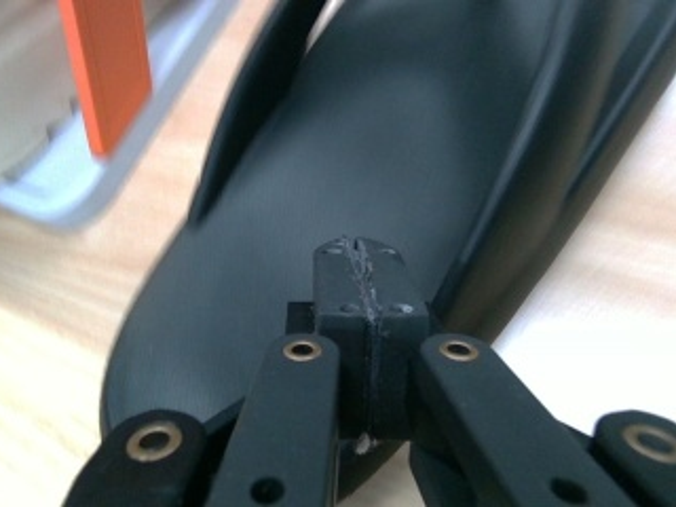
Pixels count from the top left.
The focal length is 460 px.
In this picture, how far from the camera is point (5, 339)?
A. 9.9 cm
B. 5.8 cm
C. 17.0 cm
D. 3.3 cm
C. 17.0 cm
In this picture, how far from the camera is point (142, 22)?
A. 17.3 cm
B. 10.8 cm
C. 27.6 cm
A. 17.3 cm
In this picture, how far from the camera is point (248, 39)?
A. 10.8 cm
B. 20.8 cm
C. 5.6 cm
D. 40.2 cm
B. 20.8 cm
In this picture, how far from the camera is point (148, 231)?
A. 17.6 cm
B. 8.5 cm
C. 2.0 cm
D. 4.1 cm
A. 17.6 cm
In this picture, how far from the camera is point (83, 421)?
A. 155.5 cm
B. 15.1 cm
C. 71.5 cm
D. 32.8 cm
B. 15.1 cm
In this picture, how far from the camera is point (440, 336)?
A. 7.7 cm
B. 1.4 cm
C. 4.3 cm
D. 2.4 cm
A. 7.7 cm
